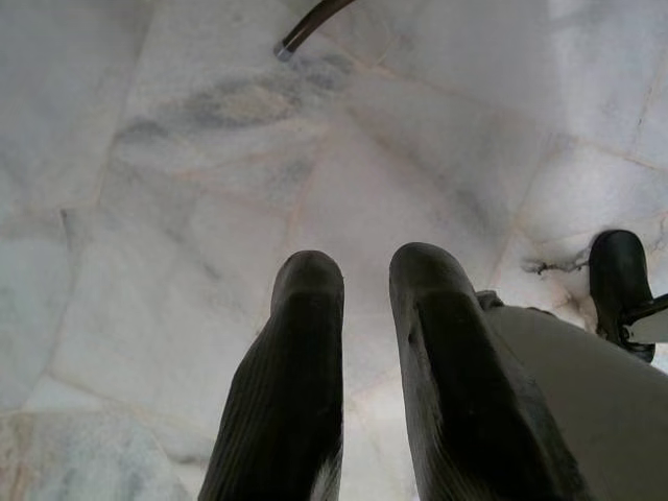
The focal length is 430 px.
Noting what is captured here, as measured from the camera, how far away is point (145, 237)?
2.230ft

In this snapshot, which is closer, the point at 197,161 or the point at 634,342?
the point at 634,342

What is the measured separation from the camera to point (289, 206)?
64.8 centimetres

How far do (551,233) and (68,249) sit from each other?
0.76m

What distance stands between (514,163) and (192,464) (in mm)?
690

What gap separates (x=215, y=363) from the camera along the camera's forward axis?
26.78 inches

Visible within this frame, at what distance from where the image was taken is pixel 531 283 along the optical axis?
617 mm

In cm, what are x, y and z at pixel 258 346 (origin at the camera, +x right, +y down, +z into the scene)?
(-1.3, 1.6, 7.1)

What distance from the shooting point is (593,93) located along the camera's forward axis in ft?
1.99

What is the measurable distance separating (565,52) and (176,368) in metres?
0.76

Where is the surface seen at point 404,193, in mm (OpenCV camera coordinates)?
(99, -82, 629)

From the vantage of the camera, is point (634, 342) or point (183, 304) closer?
point (634, 342)

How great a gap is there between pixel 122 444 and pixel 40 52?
2.215 ft

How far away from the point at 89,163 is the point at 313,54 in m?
0.40

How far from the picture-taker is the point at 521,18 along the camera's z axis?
2.006 ft

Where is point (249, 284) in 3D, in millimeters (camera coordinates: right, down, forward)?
(-136, 55, 665)

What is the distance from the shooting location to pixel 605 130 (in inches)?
23.50

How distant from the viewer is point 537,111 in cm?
60.6

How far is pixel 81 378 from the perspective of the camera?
2.317 feet

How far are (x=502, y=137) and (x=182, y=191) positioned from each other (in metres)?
0.49

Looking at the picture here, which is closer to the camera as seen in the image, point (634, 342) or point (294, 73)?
point (634, 342)
